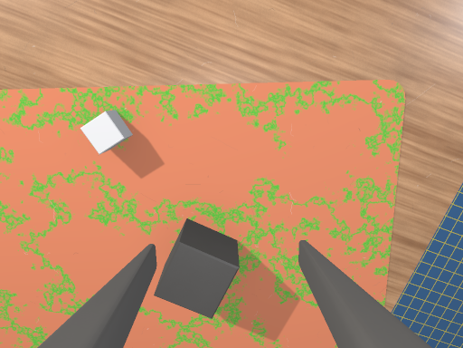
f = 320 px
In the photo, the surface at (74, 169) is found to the left of the gripper.
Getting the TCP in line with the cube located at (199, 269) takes 2.0 cm left and 4.9 cm down.
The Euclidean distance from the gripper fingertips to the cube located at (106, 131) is 14.1 cm.
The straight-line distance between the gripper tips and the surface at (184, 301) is 11.1 cm.
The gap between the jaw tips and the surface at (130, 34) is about 18.5 cm.
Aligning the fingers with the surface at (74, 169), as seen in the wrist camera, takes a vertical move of 1.7 cm up.
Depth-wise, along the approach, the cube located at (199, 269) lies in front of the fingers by 7.5 cm.
